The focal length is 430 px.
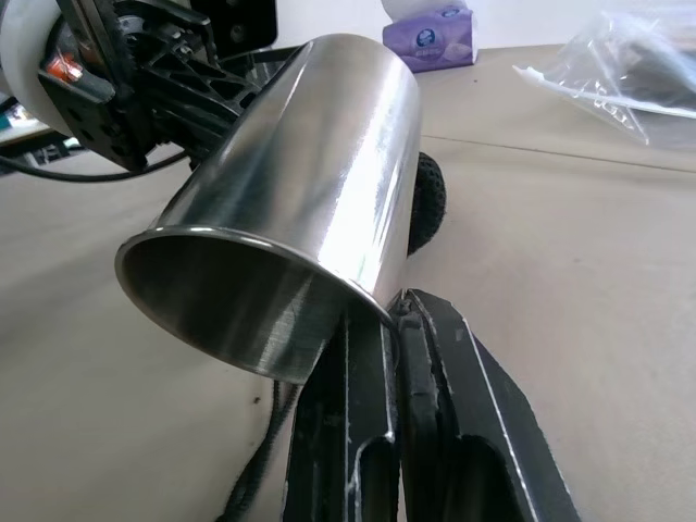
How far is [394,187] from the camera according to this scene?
0.306ft

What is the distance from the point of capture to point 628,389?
10.4 centimetres

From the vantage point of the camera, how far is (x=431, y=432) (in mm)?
60

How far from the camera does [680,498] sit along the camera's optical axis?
8.3 centimetres

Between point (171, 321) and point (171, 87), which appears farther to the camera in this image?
point (171, 87)

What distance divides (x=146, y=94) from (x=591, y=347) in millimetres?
153

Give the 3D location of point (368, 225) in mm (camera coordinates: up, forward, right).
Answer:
(7, 80, 5)

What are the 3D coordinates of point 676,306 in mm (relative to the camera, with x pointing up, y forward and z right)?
(-13, 123, 97)

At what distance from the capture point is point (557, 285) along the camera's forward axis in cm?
14.1

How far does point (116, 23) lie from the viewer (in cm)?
12.4

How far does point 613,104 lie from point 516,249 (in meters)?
0.15

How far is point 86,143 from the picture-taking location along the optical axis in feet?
0.51

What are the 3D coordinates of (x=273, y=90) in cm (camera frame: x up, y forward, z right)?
(4.3, 10.7, -1.7)

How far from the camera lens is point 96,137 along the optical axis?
148 mm

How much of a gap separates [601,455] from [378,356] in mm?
63

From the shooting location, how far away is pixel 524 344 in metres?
0.12

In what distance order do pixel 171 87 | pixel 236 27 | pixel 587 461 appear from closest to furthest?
1. pixel 587 461
2. pixel 171 87
3. pixel 236 27

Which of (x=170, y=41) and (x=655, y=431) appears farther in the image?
(x=170, y=41)

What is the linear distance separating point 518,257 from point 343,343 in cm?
11.0

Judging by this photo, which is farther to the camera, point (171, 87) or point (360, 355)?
point (171, 87)

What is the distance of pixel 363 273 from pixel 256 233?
0.02 meters

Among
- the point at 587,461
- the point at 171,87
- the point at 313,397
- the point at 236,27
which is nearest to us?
the point at 313,397

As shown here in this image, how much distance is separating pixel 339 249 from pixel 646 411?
0.277ft
